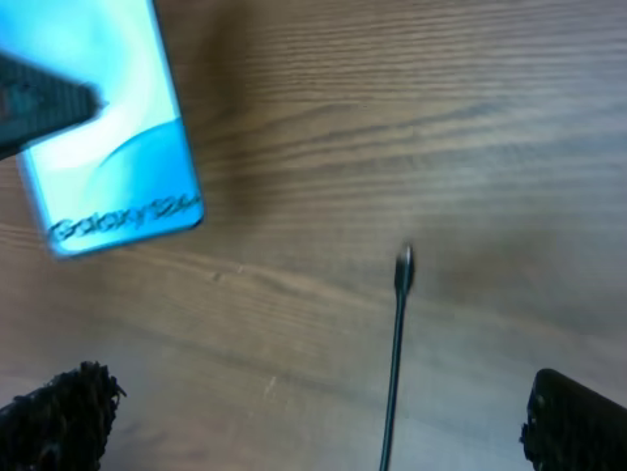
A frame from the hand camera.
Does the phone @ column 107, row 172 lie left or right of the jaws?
Left
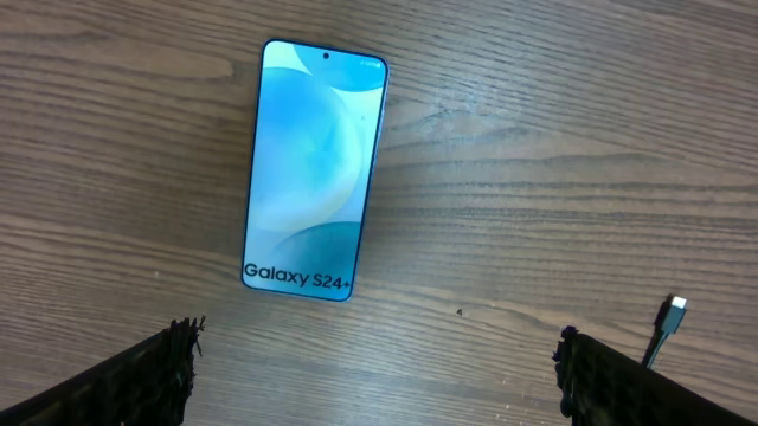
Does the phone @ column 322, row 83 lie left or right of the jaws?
Left
